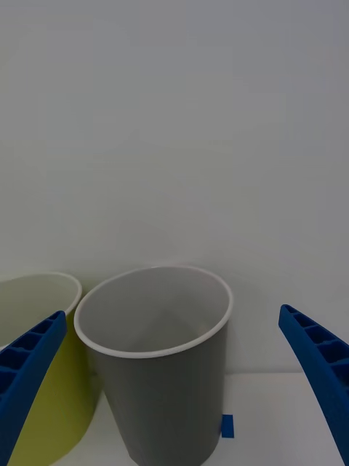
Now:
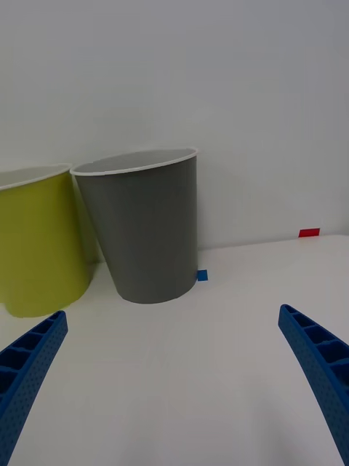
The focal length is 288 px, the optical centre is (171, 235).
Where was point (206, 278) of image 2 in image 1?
[231, 433]
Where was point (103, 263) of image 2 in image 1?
hidden
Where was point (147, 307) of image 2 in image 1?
out of view
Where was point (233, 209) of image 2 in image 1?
[268, 335]
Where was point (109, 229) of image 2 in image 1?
[117, 397]
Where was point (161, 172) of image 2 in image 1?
[186, 356]
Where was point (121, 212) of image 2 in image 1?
[132, 389]
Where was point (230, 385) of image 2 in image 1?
out of view
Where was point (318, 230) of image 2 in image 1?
out of view
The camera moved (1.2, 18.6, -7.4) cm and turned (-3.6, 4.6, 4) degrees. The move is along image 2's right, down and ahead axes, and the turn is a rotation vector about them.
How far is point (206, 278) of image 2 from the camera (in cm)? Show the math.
In image 1: (231, 433)
Lens distortion: too large to triangulate
Depth by eye ≈ 52.8 cm
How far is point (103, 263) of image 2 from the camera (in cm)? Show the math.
In image 1: hidden, so can't triangulate
Depth by eye ≈ 64.2 cm
